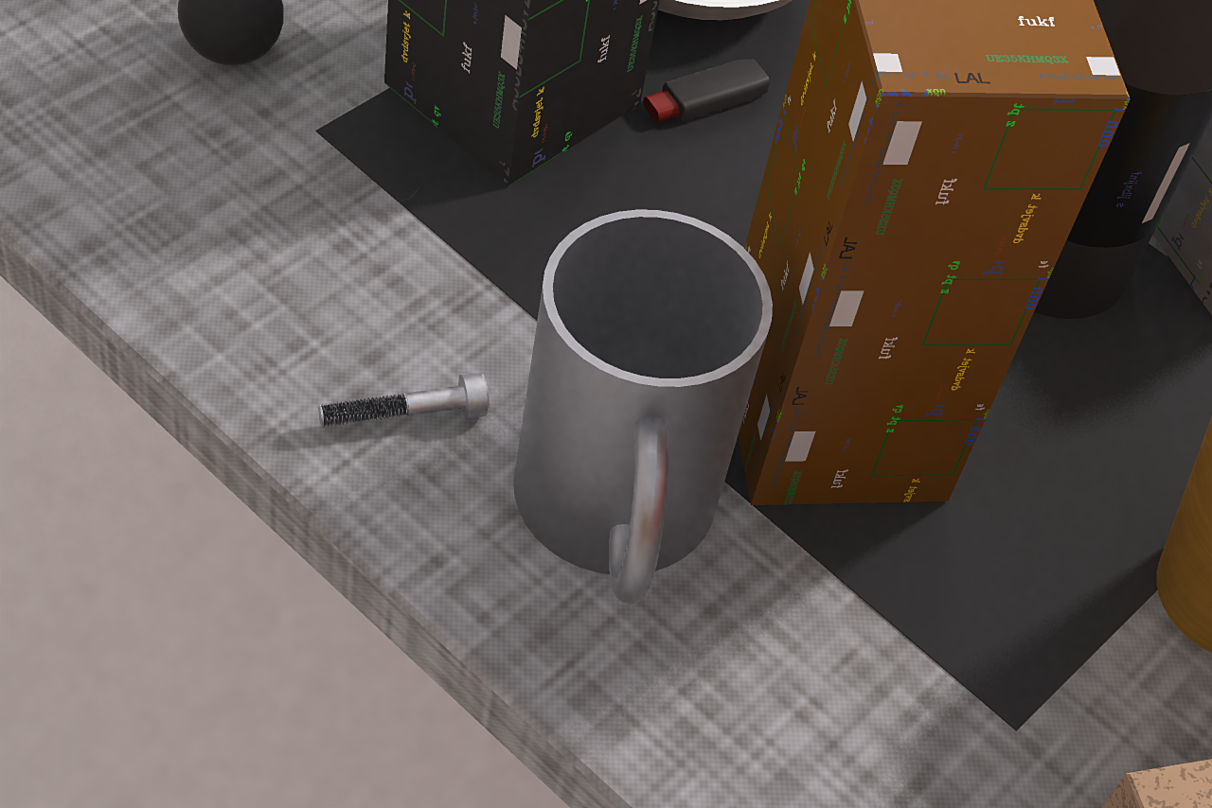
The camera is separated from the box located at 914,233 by fifty-seven centimetres.
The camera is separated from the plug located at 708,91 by seventy-eight centimetres.
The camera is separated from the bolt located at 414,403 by sixty-seven centimetres.
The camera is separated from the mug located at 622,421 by fifty-nine centimetres.
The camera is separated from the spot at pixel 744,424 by sixty-eight centimetres.
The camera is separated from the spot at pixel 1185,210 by seventy-six centimetres.
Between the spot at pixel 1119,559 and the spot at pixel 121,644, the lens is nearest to the spot at pixel 1119,559.
